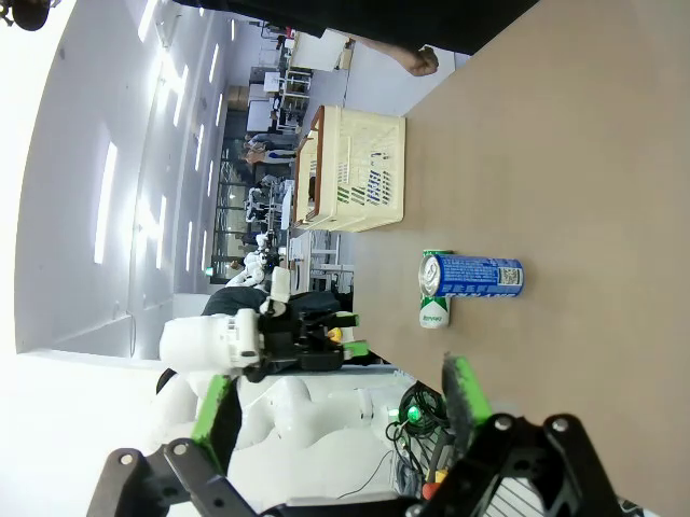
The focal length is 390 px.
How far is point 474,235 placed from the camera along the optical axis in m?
0.595

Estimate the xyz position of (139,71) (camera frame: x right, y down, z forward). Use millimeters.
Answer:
(-1944, -1837, 3002)

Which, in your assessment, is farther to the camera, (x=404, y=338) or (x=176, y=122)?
(x=176, y=122)

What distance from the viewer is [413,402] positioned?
952 mm

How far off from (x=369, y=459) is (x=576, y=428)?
1.277m

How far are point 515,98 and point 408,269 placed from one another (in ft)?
1.455

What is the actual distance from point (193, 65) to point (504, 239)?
4966mm

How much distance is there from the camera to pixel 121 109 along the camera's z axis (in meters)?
2.817

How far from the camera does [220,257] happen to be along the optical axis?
4.875m

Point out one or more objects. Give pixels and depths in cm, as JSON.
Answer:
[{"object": "blue can", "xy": [474, 276], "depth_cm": 45.3}]

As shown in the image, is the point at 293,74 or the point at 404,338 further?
the point at 293,74

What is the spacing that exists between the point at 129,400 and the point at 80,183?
6.598ft

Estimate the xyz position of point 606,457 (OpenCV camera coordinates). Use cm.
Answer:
(26.8, 19.7, 30.3)

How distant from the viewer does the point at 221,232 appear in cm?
490.0

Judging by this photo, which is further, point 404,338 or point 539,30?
point 404,338

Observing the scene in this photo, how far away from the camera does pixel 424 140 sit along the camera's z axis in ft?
2.573

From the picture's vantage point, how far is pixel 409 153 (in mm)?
858

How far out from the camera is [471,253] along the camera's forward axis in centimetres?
60.0
